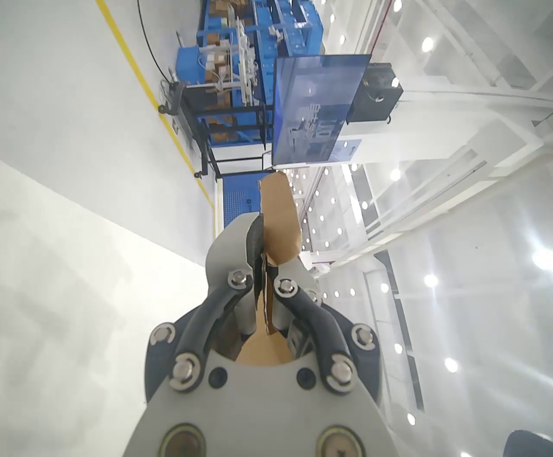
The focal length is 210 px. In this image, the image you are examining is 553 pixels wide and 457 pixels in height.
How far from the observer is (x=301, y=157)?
2811 millimetres

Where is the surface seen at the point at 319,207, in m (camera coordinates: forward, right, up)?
(7.353, 1.977, 0.872)

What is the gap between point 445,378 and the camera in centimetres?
369.2

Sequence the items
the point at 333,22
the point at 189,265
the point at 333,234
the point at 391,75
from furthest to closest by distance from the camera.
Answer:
the point at 333,234, the point at 333,22, the point at 391,75, the point at 189,265

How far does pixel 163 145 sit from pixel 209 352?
2.12 metres

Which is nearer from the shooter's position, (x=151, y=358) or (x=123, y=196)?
(x=151, y=358)

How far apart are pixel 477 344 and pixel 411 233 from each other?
2498 millimetres

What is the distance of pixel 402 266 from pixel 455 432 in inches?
131.84

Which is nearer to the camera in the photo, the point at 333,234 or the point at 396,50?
the point at 396,50

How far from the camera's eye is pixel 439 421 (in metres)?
3.64

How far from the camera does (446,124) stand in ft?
10.38

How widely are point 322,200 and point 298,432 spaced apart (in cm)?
759.6

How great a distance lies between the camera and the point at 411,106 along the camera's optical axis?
10.765ft

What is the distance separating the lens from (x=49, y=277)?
170mm

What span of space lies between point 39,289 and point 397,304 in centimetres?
628.0

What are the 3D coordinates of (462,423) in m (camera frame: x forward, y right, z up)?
(3.199, 3.579, -3.432)

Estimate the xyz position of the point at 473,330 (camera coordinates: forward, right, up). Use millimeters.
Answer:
(3335, 3668, -1721)

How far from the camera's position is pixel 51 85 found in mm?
753

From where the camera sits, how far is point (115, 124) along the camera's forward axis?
1.18 meters

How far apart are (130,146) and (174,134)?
0.87 metres

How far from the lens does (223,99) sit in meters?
2.32

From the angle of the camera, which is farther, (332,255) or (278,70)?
(332,255)

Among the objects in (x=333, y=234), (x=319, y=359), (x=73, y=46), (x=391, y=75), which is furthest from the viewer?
(x=333, y=234)
